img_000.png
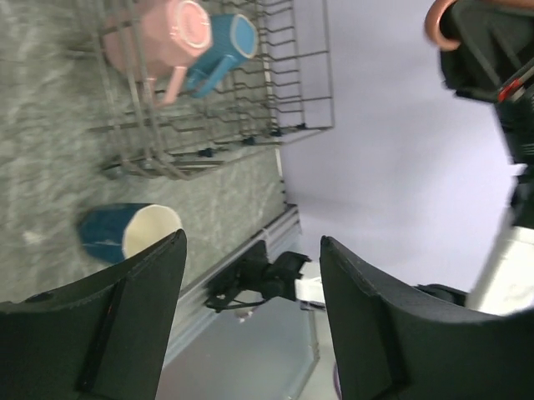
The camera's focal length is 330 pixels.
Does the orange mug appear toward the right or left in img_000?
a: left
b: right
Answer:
a
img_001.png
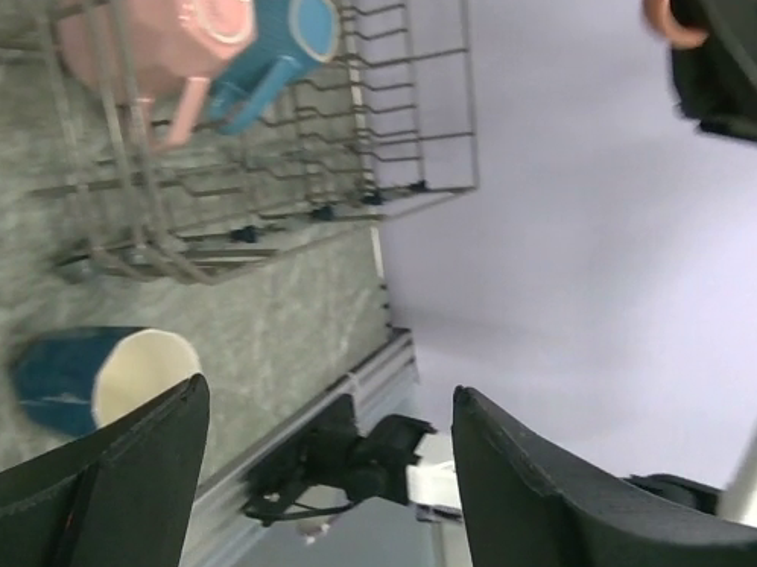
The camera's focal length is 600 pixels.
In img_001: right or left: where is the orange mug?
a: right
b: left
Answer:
b
